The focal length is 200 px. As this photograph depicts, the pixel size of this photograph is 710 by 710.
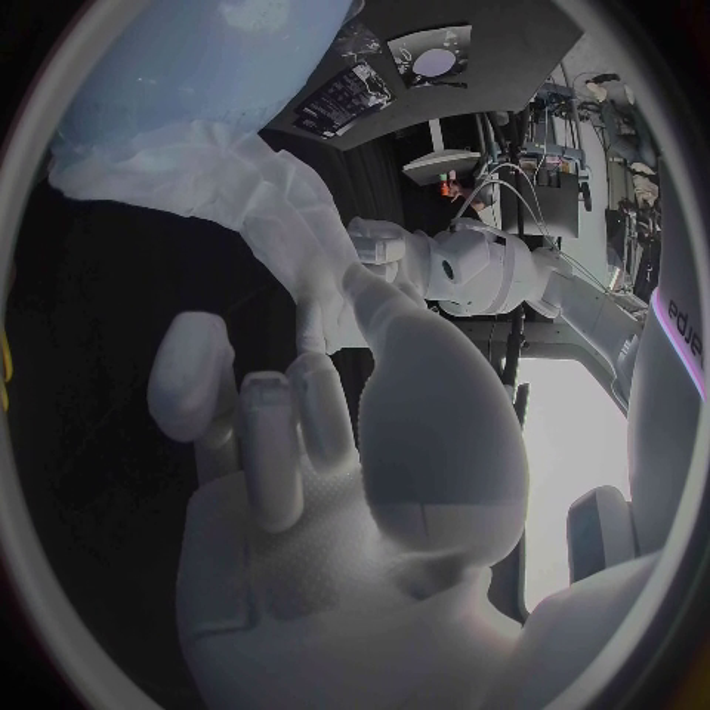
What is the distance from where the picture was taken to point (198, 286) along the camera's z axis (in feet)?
1.537

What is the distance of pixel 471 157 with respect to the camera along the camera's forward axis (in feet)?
3.018

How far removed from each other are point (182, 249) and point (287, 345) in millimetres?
501

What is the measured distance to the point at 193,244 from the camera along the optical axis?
1.422 ft

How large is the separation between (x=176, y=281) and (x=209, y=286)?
4.09 inches

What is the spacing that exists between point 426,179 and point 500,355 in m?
1.785

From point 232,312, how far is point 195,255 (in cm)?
19.2

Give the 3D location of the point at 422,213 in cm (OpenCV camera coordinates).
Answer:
(98.2, -152.3, 232.3)

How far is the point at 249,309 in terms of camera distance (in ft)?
2.097

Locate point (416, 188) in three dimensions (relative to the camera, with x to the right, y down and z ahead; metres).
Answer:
(0.879, -1.749, 2.183)

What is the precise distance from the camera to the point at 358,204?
4.181 ft

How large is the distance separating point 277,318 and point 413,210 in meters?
2.450

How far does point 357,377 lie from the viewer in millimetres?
1336

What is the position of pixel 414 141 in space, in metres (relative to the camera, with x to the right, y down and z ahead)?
(0.786, -2.055, 1.786)

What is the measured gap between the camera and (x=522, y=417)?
0.404 metres

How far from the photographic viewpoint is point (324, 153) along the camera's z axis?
2.940 feet

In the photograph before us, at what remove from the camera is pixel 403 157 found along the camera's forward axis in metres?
1.966
